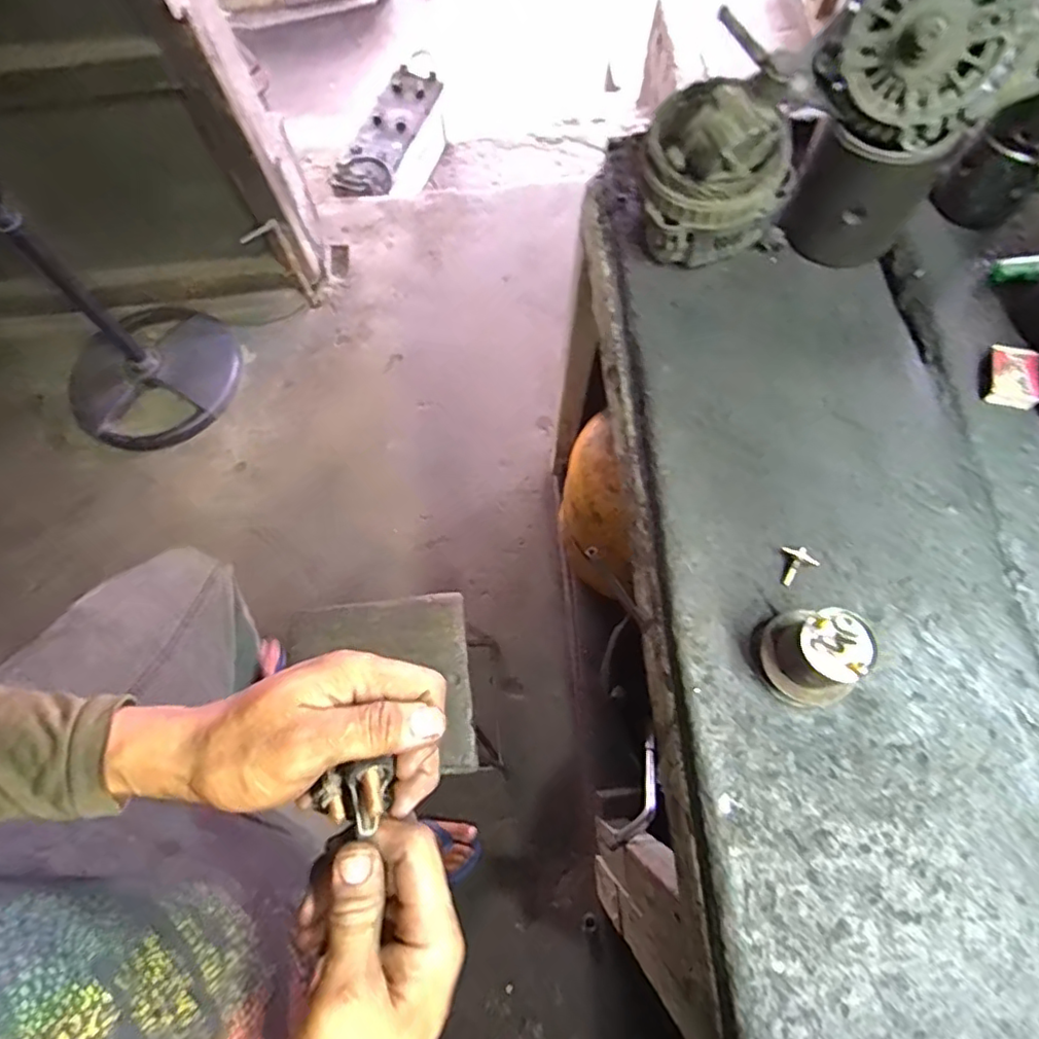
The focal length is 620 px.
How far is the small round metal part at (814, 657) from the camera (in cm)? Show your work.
Opposite edges: (752, 652), (877, 652)
Real span ~ 9.5 cm
Apparent span = 877 - 752 = 125 px
Depth = focal length * real span / apparent span = 620 * 9.5 / 125 = 47.1 cm
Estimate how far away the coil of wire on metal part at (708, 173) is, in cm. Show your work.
Opposite edges: (716, 78), (716, 262)
Real span ~ 17.5 cm
Apparent span = 262 - 78 = 184 px
Depth = focal length * real span / apparent span = 620 * 17.5 / 184 = 59.0 cm
